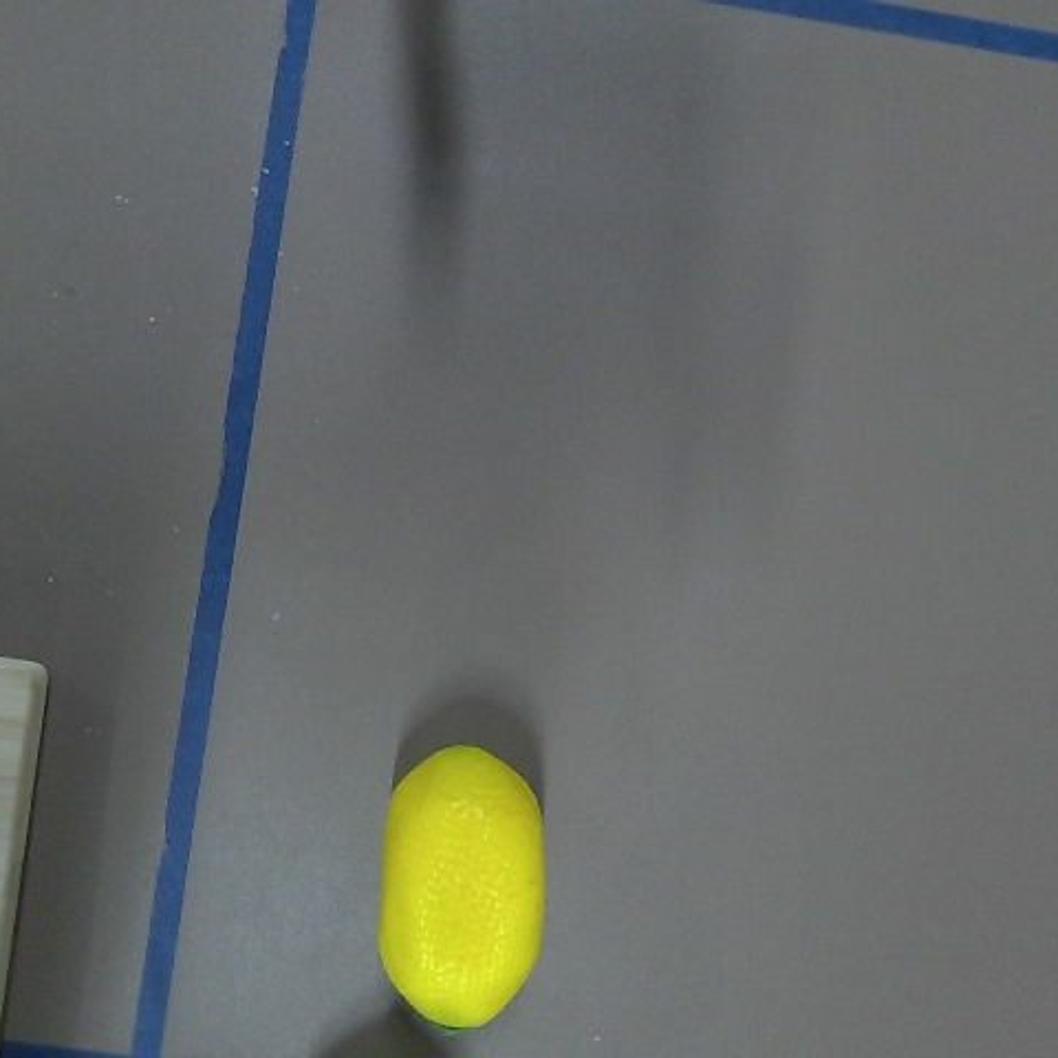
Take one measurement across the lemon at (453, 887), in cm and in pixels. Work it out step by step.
Real size ≈ 5.0 cm
Endpoints: (382, 887), (545, 887)
Size in the image = 545 - 382 = 163 px
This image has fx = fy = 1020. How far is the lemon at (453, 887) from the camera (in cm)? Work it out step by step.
Distance from the camera = focal length * real size / size in the image = 1020 * 5.0 / 163 = 31.3 cm
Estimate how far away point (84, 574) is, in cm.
34.6
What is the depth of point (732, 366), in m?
0.353
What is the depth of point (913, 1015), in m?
0.352
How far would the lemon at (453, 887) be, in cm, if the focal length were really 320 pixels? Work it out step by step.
Distance from the camera = focal length * real size / size in the image = 320 * 5.0 / 163 = 9.8 cm
